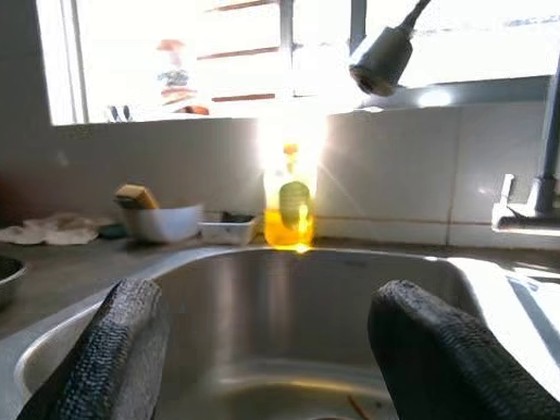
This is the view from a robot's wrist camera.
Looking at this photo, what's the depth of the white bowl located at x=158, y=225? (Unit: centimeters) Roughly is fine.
66 centimeters

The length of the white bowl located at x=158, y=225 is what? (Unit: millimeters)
114 millimeters

